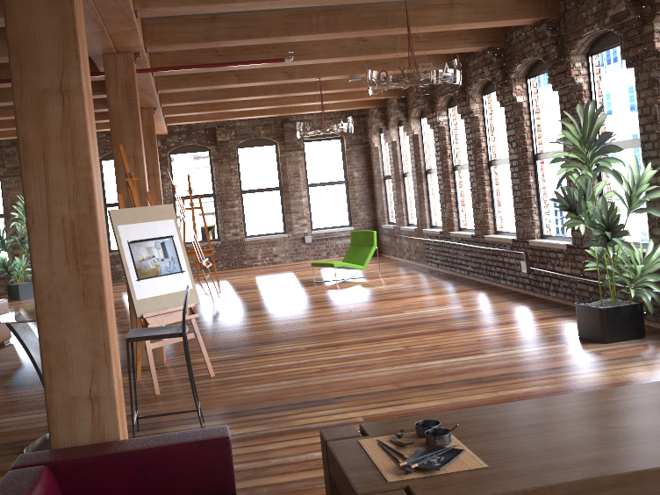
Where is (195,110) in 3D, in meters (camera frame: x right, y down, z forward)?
(-2.34, -2.38, 13.31)

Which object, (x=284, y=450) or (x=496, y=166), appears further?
(x=496, y=166)

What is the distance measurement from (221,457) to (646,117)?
545 cm

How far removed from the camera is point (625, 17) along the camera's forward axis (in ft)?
22.4

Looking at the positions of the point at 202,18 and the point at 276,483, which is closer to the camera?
the point at 276,483

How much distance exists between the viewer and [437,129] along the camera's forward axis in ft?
41.4

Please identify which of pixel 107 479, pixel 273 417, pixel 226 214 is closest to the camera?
pixel 107 479

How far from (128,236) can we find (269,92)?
5.96 meters

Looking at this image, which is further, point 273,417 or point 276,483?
point 273,417

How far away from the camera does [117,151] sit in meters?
7.46

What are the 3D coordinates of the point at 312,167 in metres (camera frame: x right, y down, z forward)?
(-0.40, -1.80, 17.32)

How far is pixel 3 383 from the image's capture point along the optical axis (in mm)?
7449

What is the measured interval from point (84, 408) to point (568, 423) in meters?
1.96

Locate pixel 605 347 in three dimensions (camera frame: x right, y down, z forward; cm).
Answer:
(230, 84, 666)

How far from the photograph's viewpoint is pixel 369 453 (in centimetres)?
294

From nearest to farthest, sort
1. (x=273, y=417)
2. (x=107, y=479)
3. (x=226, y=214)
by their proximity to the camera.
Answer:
(x=107, y=479), (x=273, y=417), (x=226, y=214)

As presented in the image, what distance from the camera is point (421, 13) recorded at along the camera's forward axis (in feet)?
26.1

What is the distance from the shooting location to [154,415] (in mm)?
5267

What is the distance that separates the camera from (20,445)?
5.37 meters

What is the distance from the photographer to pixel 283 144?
1696 centimetres

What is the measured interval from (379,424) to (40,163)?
178cm

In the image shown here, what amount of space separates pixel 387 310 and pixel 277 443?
4.91 metres

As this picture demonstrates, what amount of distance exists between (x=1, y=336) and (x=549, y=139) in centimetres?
717
